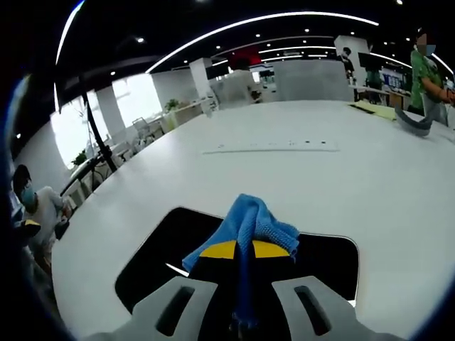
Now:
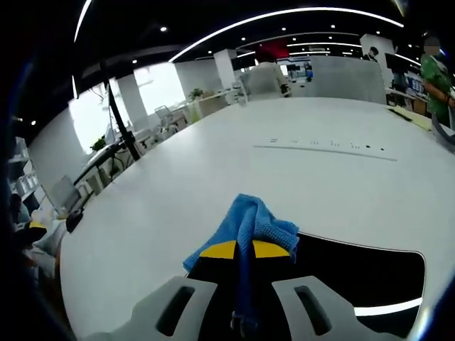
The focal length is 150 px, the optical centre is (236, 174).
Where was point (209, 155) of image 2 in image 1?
[170, 163]
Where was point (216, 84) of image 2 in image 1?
[191, 93]
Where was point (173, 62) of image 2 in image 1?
[149, 72]
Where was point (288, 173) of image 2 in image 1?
[226, 173]
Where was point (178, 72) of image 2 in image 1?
[155, 83]
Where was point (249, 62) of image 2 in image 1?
[224, 71]
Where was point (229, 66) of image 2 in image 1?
[204, 75]
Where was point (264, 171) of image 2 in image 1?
[207, 173]
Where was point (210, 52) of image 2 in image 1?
[185, 61]
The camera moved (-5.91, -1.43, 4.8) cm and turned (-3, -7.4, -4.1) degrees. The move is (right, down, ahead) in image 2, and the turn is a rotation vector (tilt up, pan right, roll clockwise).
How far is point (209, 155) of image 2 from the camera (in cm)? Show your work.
In image 1: (170, 163)
Lens distortion: too large to triangulate
Estimated depth ~ 32.9 cm
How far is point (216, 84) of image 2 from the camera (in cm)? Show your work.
In image 1: (191, 93)
Lens distortion: too large to triangulate
Estimated depth ~ 538.5 cm
